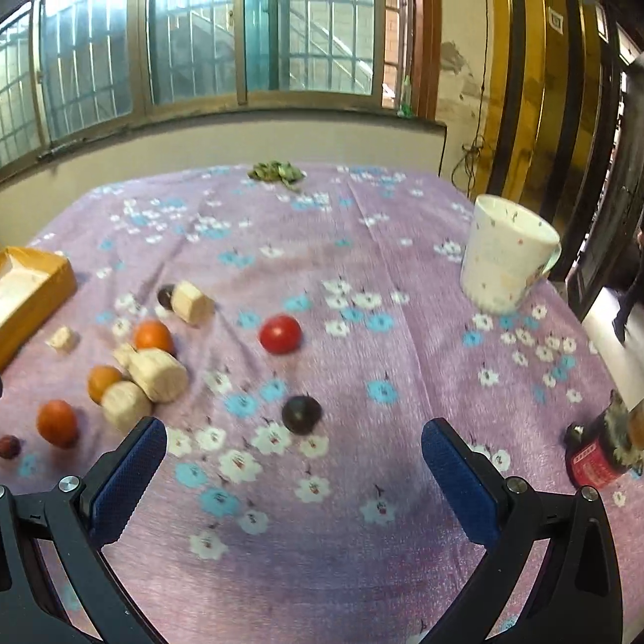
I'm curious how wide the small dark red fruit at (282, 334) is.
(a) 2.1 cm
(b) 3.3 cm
b
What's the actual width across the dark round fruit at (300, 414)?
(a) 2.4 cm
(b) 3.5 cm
a
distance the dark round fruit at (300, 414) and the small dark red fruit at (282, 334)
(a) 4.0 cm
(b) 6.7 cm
b
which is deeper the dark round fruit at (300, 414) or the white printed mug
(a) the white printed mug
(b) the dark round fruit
a
